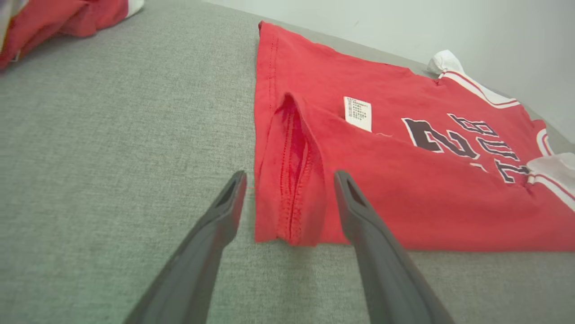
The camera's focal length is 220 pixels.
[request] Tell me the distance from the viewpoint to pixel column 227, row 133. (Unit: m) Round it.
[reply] 0.15 m.
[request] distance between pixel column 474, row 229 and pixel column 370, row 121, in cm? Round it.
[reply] 12 cm.
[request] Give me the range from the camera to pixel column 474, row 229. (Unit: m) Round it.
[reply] 0.17 m.
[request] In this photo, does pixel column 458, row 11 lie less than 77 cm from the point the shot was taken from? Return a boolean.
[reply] True
